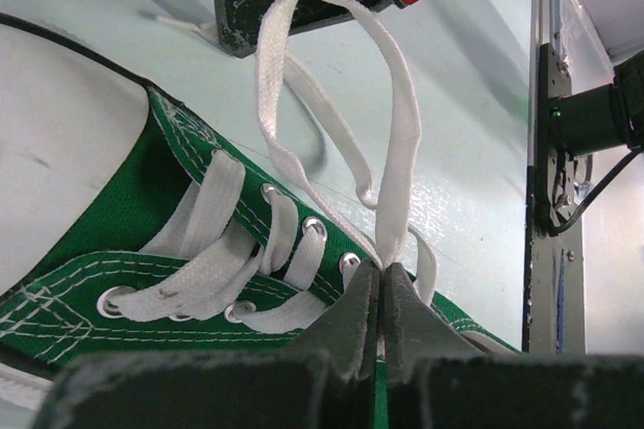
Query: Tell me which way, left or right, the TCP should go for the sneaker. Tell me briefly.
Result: My answer: left.
